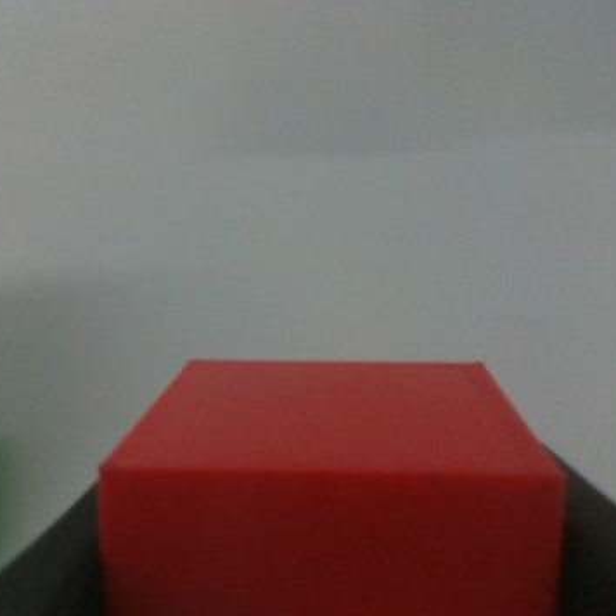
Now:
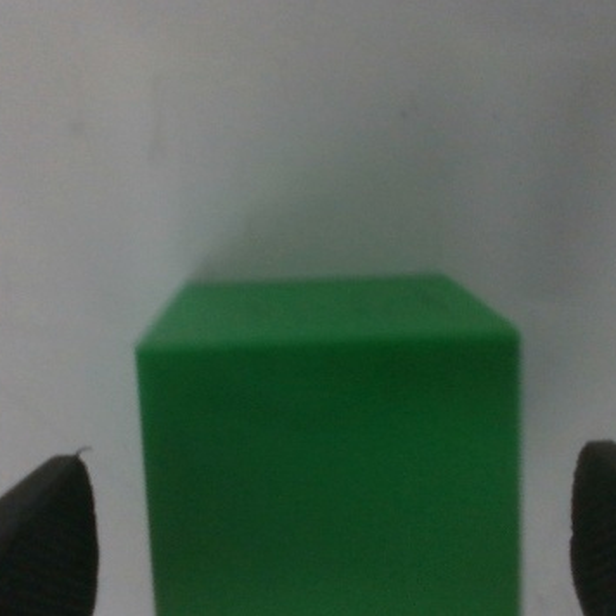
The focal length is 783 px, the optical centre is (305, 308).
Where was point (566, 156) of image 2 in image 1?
[107, 338]
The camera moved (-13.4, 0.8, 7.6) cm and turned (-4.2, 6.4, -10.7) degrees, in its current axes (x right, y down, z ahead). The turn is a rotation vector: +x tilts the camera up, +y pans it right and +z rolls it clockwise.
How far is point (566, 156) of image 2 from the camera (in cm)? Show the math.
Match in image 1: (107, 338)
Lens distortion: small
With the camera's turn undone = (107, 338) rotated by (4.2, -6.4, 10.7) degrees = (14, 234)
Parallax in x = 14 - 566 = -552 px
Pixels from centre = 14 - 305 = -291 px
Depth = (focal length * move right - pixels from centre * move ahead) / parallax = (783 * (-13.4) - (-291) * 7.6) / (-552) = (-10492.2 - (-2211.6)) / (-552) = -8280.6 / (-552) = 15.0 cm
